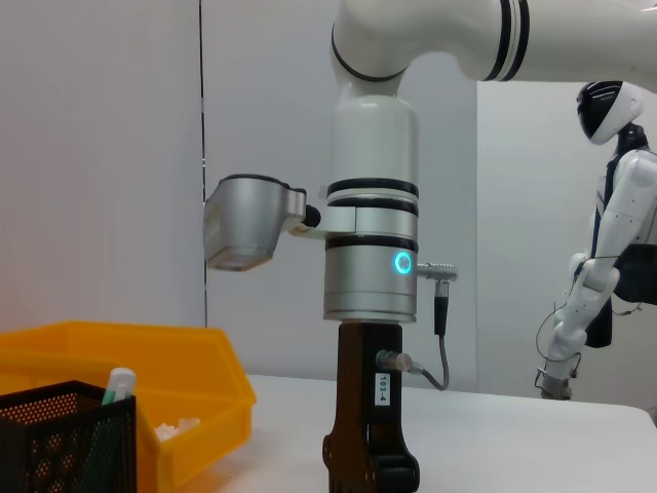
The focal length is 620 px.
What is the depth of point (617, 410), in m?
0.722
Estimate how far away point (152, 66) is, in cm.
81.4
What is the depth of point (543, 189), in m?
2.327
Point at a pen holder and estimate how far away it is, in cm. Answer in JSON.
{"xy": [62, 443], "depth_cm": 35.3}
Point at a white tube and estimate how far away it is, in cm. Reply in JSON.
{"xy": [119, 383], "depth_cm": 38.6}
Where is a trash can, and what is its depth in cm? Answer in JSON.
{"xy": [155, 381], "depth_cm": 59.1}
